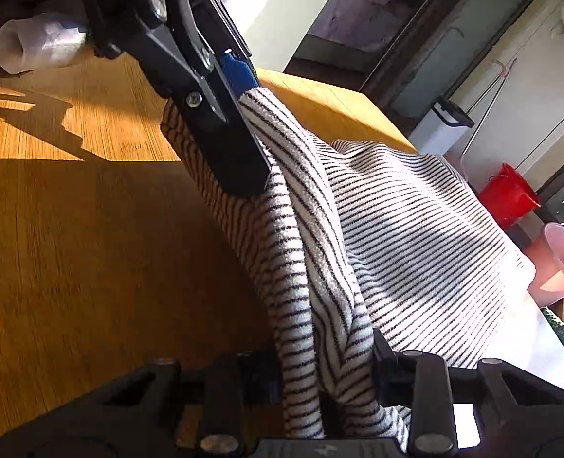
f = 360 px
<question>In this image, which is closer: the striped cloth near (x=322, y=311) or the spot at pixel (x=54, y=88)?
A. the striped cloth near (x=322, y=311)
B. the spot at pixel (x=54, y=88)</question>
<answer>A.</answer>
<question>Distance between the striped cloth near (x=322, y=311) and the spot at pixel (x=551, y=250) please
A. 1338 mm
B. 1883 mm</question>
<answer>B.</answer>
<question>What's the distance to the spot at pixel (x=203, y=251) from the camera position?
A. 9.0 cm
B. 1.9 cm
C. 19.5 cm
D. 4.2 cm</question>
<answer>C.</answer>
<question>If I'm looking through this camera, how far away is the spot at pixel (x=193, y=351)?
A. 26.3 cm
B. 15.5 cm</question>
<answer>B.</answer>
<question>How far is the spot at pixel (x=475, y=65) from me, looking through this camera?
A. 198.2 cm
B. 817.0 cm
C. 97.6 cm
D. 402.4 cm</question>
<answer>A.</answer>
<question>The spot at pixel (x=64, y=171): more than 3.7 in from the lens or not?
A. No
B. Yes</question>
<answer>B.</answer>
